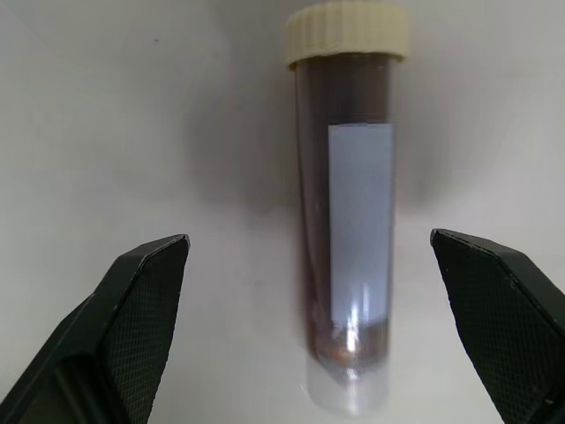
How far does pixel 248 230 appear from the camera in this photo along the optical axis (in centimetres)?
12.3

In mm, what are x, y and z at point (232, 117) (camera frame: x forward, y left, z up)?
(113, 15, 31)

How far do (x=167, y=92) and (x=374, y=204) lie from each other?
7.5 cm

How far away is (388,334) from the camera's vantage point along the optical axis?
4.59 inches

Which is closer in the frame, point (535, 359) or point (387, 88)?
point (535, 359)

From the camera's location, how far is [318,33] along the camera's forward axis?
0.084 meters

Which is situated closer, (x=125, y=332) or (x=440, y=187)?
(x=125, y=332)

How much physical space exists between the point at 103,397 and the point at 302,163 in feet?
0.238

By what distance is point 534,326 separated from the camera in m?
0.062

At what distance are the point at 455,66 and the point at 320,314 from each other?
0.283 feet

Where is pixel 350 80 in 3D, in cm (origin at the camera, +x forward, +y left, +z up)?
(8.7, -1.8, 3.3)

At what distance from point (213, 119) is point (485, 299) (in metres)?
0.091

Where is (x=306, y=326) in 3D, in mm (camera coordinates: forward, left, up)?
(130, -11, -42)

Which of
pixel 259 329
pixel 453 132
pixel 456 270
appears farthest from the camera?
pixel 259 329

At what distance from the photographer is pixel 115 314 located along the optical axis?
0.199ft

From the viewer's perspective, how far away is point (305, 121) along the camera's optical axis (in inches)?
3.74

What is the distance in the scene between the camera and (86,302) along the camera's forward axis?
0.064m

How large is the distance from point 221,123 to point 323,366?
3.50 inches

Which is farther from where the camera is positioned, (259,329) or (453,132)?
(259,329)

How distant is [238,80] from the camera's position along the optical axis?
0.110 m

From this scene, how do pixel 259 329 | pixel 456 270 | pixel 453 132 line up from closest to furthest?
1. pixel 456 270
2. pixel 453 132
3. pixel 259 329

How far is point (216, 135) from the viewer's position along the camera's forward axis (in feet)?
0.377
